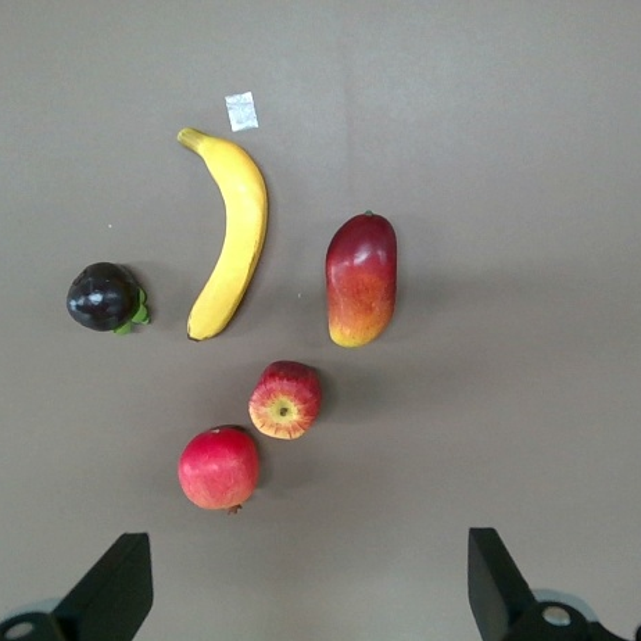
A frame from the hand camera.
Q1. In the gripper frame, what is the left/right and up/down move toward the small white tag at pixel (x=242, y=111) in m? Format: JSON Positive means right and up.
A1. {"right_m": -0.083, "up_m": 0.235}

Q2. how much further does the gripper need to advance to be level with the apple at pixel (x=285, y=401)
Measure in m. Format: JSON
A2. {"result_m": 0.327}

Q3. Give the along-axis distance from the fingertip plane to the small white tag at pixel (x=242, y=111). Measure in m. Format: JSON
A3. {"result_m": 0.332}

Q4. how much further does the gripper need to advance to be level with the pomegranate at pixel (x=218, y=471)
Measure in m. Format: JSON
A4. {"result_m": 0.338}

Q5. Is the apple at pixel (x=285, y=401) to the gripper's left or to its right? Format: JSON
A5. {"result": "left"}

